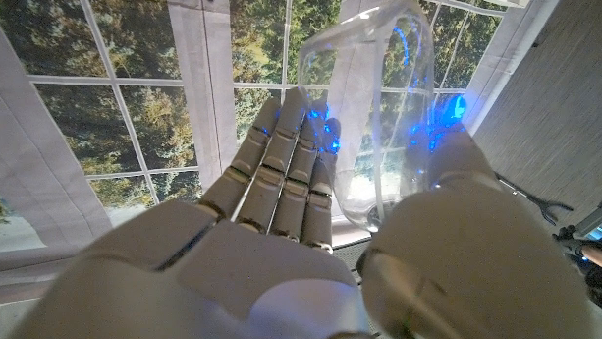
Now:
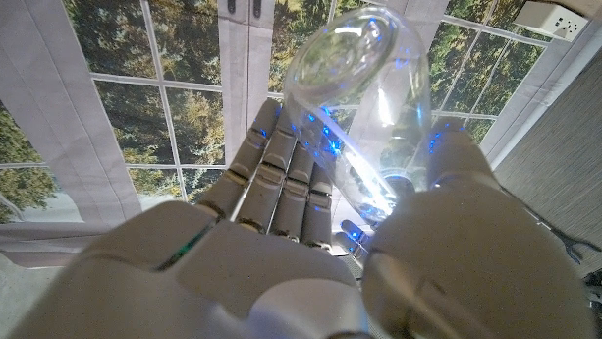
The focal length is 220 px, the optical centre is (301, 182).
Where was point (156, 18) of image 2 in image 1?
[97, 8]
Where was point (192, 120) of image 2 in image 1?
[155, 120]
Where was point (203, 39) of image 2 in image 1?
[155, 29]
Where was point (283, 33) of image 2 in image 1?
[241, 17]
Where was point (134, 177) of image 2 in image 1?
[97, 189]
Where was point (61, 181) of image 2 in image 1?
[11, 203]
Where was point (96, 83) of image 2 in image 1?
[37, 86]
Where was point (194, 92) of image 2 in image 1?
[153, 89]
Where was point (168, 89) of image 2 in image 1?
[122, 88]
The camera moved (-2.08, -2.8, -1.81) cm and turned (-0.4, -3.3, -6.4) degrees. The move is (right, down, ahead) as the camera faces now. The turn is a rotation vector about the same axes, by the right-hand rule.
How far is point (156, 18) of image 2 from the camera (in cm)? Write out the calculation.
Match in image 1: (97, 8)
Lens distortion: small, but non-square pixels can throw off triangulation
Depth by eye: about 38.5 cm
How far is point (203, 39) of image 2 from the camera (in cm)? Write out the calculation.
Match in image 1: (155, 29)
Lens distortion: small, but non-square pixels can throw off triangulation
Depth by eye: about 41.9 cm
